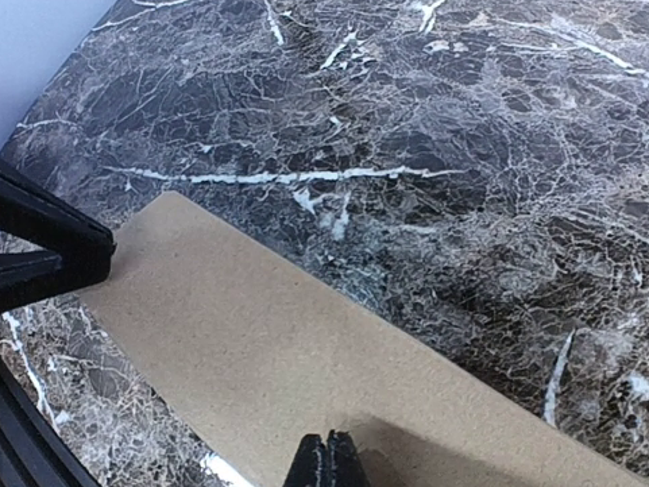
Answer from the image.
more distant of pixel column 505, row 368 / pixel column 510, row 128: pixel column 510, row 128
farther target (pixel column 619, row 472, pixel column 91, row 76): pixel column 91, row 76
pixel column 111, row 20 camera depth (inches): 19.9
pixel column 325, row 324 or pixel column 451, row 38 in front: pixel column 325, row 324
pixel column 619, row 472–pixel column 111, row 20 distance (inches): 25.2
